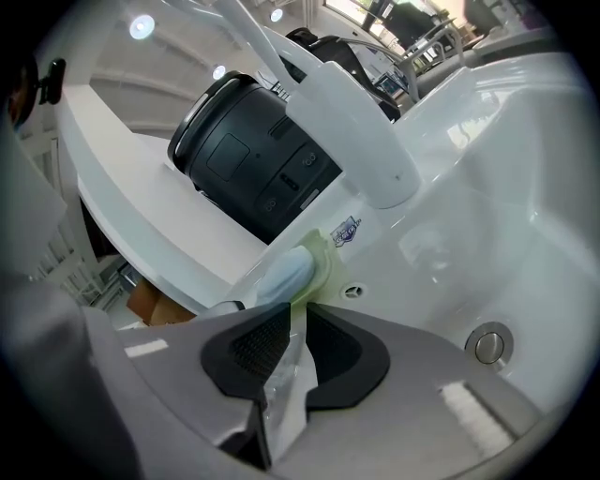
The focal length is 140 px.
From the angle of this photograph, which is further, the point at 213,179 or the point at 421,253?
the point at 213,179

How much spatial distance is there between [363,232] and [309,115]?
100 mm

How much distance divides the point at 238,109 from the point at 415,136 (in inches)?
23.34

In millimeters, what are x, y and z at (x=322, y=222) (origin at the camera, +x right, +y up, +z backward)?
(27, 17, -177)

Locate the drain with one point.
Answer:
(488, 345)

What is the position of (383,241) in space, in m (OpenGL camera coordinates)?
(0.067, -0.004, -0.105)

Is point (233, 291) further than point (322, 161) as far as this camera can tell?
No

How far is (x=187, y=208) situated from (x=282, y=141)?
0.399 meters

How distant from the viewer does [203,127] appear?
40.4 cm

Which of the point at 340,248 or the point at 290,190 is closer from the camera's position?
the point at 340,248

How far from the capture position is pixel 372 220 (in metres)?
0.115

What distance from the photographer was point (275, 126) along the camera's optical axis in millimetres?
441

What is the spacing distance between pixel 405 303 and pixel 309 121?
183mm

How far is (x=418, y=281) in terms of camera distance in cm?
10.7

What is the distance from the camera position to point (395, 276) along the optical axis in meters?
0.111

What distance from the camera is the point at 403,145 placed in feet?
0.260

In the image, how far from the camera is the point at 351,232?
0.425 feet

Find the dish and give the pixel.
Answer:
[317, 259]

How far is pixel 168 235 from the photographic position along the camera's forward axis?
0.277 m
